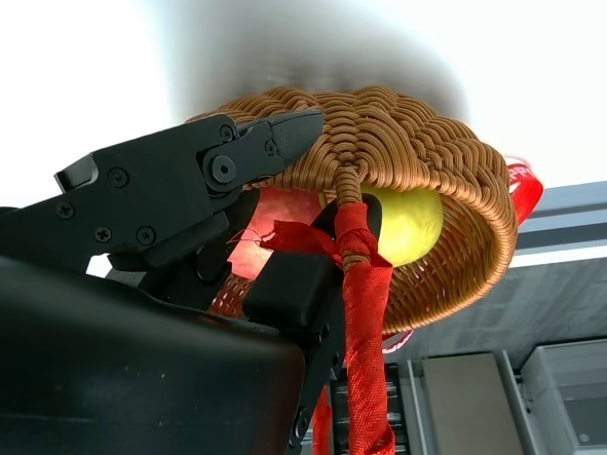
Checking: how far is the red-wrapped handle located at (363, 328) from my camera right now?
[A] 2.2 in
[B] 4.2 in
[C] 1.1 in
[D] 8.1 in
B
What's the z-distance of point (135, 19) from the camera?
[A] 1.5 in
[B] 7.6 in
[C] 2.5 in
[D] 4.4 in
B
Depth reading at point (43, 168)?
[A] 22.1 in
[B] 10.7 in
B
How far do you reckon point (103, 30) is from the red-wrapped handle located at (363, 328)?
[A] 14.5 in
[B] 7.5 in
B
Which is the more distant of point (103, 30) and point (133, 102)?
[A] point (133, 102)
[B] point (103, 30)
A
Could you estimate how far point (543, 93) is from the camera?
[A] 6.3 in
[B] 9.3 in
B
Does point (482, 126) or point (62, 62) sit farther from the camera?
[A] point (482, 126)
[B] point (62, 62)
A
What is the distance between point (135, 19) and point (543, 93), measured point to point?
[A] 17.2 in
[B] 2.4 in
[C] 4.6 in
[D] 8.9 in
D
